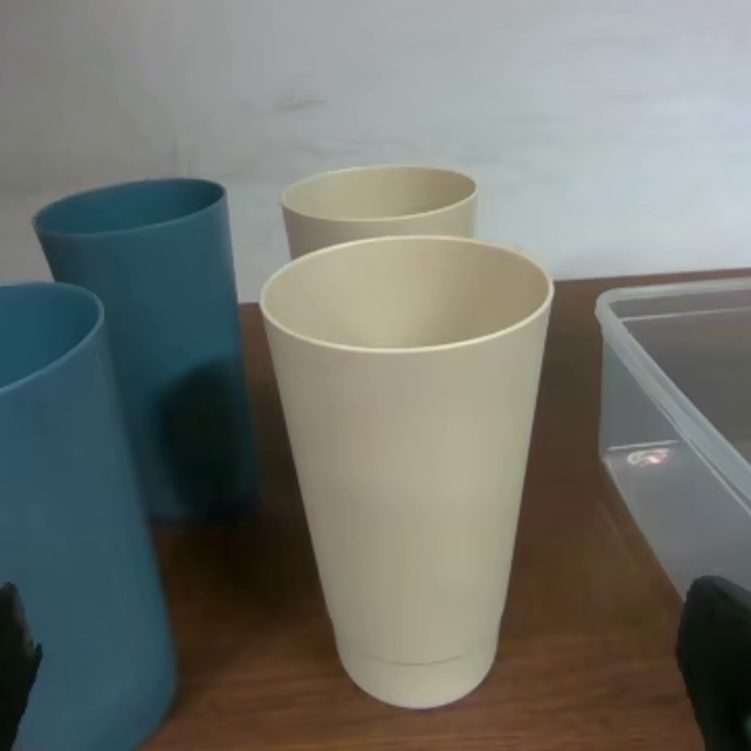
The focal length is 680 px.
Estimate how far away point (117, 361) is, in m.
0.315
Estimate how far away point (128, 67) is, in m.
0.530
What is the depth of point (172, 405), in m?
0.331
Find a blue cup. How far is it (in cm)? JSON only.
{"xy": [136, 236], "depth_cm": 28.2}
